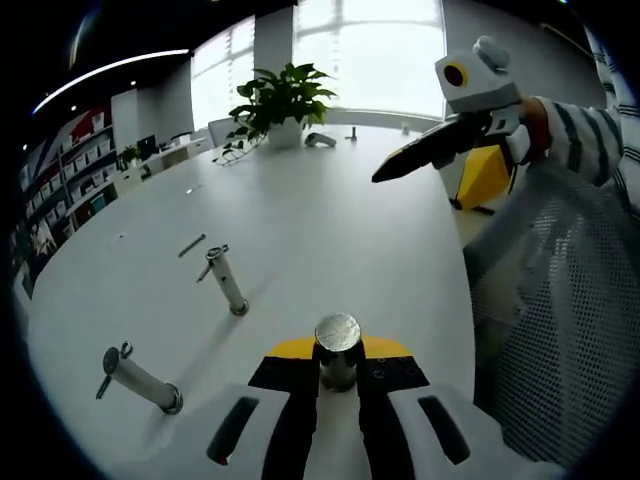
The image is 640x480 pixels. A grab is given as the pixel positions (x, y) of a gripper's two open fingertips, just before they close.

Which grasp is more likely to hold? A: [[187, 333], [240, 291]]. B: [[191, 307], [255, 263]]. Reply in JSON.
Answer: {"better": "B", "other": "slips"}

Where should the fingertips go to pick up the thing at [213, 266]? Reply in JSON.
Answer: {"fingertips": [[219, 304], [231, 263]]}

